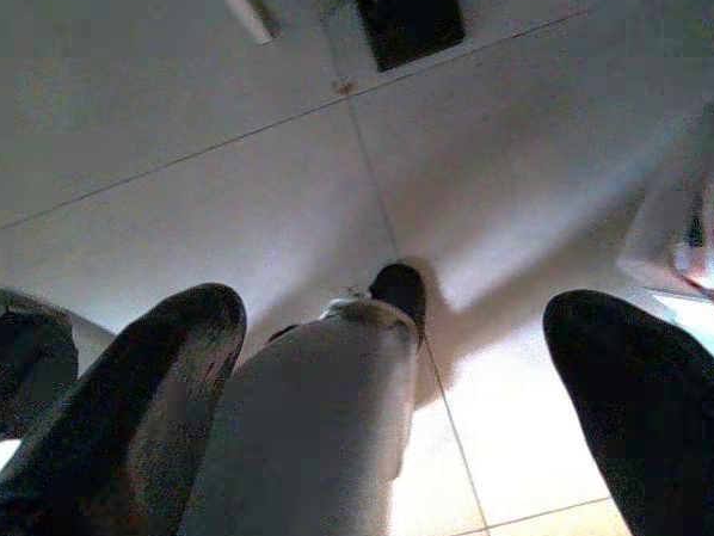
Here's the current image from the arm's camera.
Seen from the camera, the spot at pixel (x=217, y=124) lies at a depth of 59 cm.
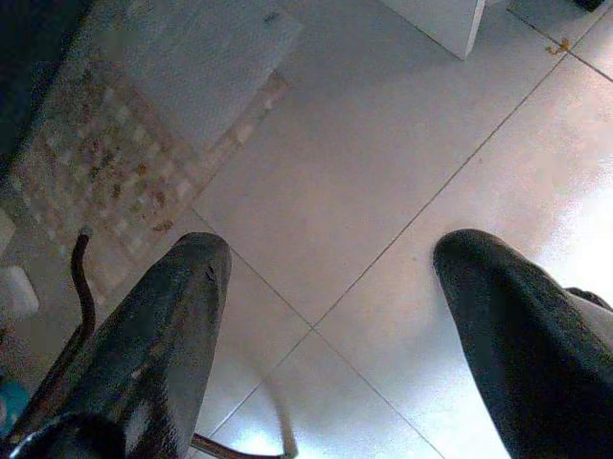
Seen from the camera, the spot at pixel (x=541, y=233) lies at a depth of 55 cm.
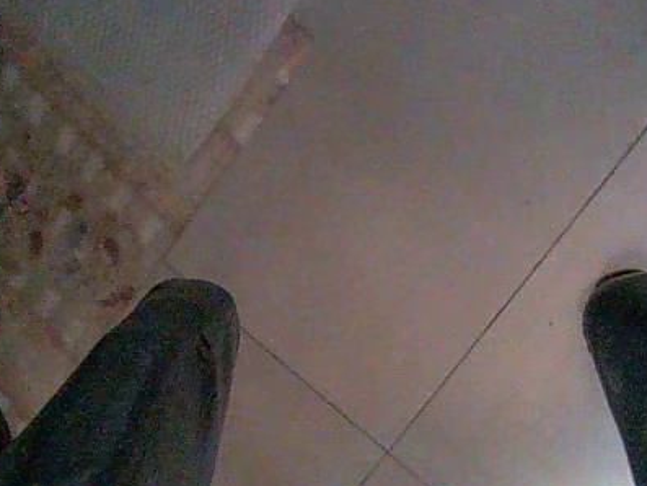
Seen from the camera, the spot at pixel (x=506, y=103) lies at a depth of 59 cm.
